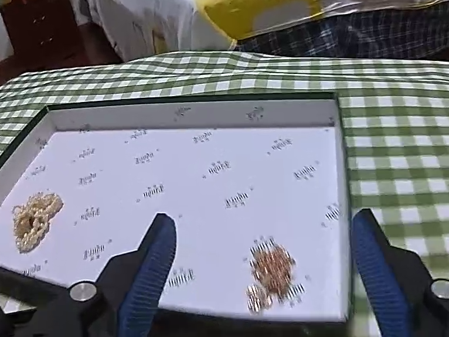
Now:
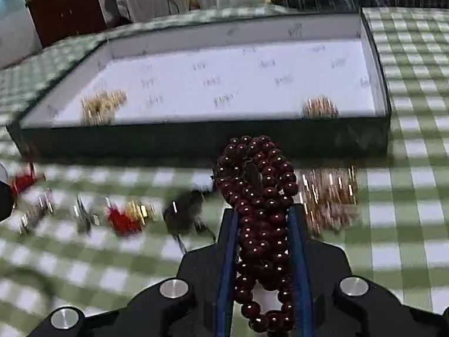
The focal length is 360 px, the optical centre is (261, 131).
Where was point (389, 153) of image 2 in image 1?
[348, 334]
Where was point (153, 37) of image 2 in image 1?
[97, 110]
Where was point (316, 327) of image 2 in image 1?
on the gripper
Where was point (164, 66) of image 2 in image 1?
[106, 153]
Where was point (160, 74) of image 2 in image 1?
[100, 167]
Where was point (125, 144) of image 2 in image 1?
[55, 294]
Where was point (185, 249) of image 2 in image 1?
out of view
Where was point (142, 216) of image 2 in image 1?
out of view
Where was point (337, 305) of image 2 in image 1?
on the gripper
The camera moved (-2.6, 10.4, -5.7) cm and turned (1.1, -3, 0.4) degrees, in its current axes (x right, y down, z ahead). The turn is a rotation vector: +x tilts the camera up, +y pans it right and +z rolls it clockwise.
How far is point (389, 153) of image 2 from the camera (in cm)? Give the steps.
In image 1: (348, 334)
Lens distortion: too large to triangulate
Estimated depth: about 22.9 cm
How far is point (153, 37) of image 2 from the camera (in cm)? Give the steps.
In image 1: (97, 110)
Lens distortion: too large to triangulate
Estimated depth: about 42.7 cm
